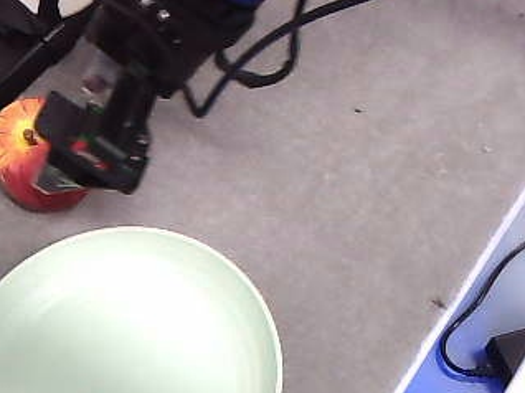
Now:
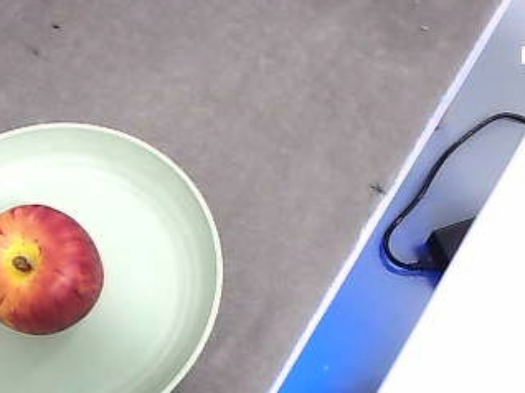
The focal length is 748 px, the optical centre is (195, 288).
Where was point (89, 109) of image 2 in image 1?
[160, 214]
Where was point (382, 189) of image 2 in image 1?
[443, 304]
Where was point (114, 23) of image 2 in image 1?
[188, 136]
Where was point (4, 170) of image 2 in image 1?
[77, 269]
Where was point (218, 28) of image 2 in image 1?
[286, 143]
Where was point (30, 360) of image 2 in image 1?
out of view
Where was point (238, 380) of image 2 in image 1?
out of view
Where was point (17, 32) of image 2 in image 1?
hidden
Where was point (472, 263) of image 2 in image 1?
out of view
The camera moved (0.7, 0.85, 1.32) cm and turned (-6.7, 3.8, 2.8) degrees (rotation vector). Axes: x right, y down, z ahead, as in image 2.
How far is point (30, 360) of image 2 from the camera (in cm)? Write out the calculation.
In image 1: out of view, so can't triangulate
Depth by eye ≈ 43.7 cm
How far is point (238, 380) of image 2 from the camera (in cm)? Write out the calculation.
In image 1: out of view, so can't triangulate
Depth by eye ≈ 43.1 cm
